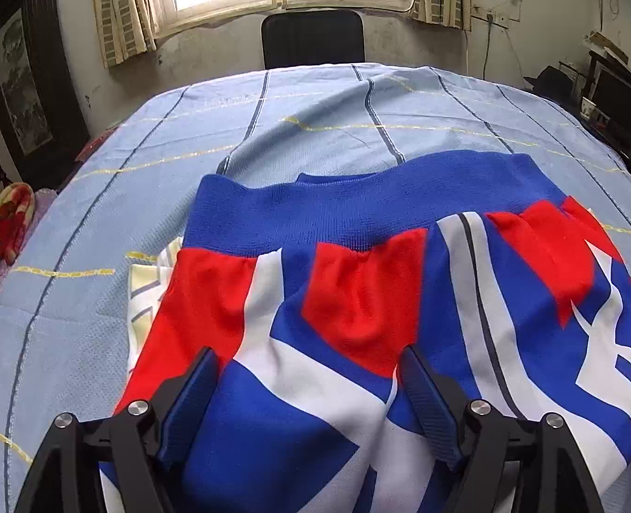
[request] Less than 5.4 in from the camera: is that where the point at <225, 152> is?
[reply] no
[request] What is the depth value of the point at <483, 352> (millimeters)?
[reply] 94 mm
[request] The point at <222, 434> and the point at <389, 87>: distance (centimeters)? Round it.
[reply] 45 cm
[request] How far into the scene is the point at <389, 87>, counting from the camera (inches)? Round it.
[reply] 14 in
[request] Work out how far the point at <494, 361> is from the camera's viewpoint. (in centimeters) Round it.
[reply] 9 cm
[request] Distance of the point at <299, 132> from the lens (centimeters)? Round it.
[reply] 28 cm
